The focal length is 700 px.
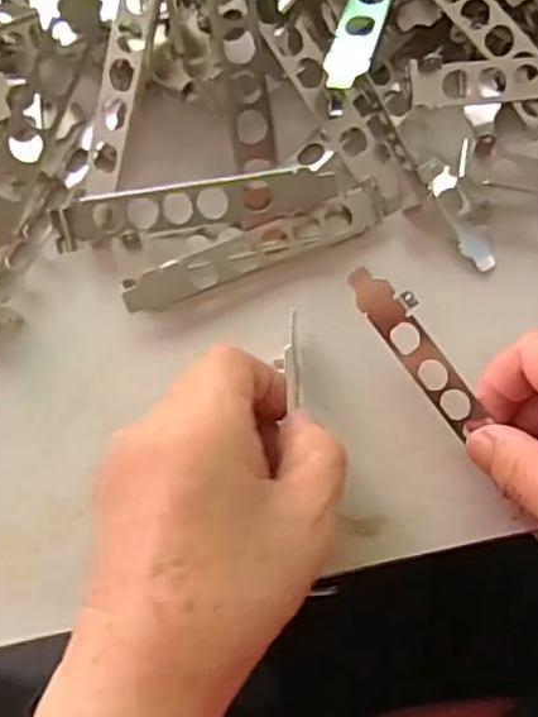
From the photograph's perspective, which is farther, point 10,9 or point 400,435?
point 10,9

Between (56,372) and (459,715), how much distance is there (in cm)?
25.7

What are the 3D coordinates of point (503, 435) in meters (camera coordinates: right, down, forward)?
(0.092, 0.030, 0.266)

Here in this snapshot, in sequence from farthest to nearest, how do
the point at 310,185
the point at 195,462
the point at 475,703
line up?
1. the point at 475,703
2. the point at 310,185
3. the point at 195,462

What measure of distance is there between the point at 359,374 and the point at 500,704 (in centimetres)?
18.3

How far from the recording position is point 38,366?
1.078 feet

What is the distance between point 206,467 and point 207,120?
186 mm

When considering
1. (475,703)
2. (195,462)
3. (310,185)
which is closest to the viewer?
(195,462)

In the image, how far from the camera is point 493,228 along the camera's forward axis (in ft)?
1.056

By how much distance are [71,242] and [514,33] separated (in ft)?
0.702

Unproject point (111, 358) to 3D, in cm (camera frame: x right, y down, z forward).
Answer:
(-6.8, 0.1, 32.6)

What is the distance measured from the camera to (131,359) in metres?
0.326

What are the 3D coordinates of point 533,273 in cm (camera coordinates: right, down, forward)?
(12.2, -3.9, 31.6)

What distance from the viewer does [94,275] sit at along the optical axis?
33.4cm

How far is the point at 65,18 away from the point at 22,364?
0.146 metres

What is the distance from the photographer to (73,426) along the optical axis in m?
0.322

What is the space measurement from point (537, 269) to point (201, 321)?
0.156m

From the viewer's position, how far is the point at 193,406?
23.2 cm

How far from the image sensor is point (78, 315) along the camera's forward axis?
33.1cm

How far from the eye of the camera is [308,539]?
23.6 cm

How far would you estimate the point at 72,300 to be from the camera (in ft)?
1.092

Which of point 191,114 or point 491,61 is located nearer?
point 491,61

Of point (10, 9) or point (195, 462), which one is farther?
point (10, 9)
